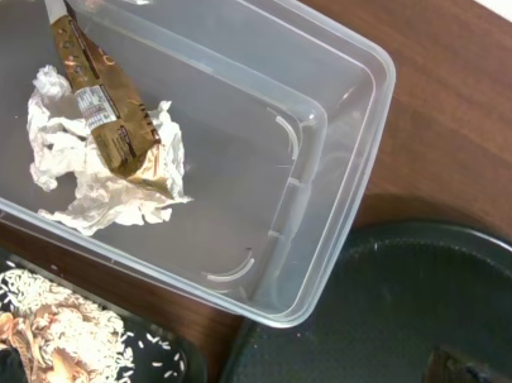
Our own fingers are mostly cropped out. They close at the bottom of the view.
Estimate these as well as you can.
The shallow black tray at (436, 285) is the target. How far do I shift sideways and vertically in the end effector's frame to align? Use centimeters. It's 17.7 cm right and 12.7 cm down in the gripper's frame.
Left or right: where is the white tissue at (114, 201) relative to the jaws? Hmm, left.
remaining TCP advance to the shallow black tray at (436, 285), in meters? 0.218 m.
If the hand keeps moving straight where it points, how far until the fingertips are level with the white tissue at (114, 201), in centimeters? About 17.2 cm.
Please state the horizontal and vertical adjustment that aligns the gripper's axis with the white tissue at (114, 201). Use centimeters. The in-plane displacement from the gripper axis to the white tissue at (114, 201) amounts to 7.3 cm left and 3.1 cm down.
